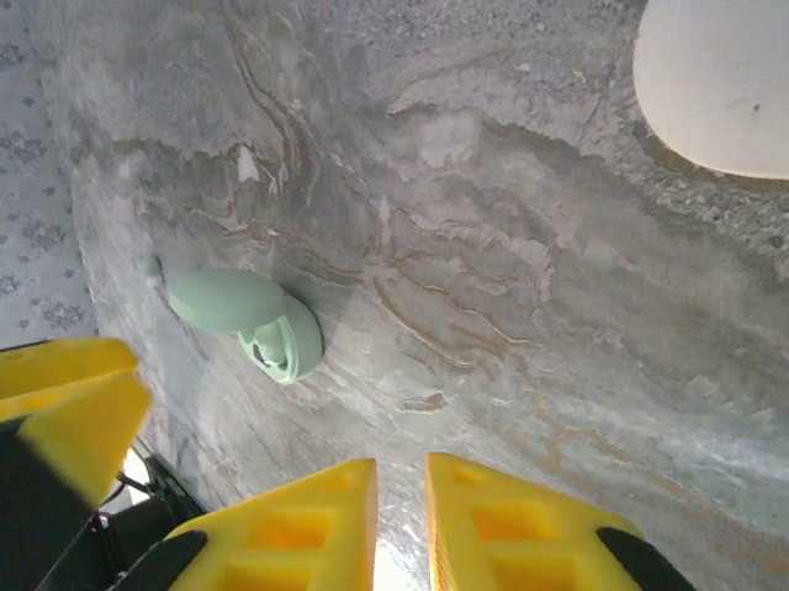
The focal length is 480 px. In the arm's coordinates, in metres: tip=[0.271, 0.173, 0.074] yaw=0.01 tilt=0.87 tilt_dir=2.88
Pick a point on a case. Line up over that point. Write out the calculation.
Case: at (281, 339)
Going straight down, the gripper lands at: (563, 388)
Error right in the image: about -0.124 m
Error up in the image: about -0.011 m, after correcting for the viewing angle (in raw pixels, the point is above the landing spot)
Image right, in the arm's axes = (cos(yaw), sin(yaw)) = (cos(0.01), sin(0.01)) = (1.000, 0.010)
Image up, in the arm's axes = (-sin(yaw), cos(yaw)) = (-0.010, 1.000)
Move = error right * image right + error up * image up = -0.124 * (1.000, 0.010) + (-0.011) * (-0.010, 1.000) = (-0.124, -0.012) m
New position = tip + move = (0.271, 0.173) + (-0.124, -0.012) = (0.147, 0.161) m
Distance to move = sqrt((-0.124)^2 + (-0.012)^2) = 0.125 m
Lined up already (within 0.02 m)? 0.125 >= 0.02, so no
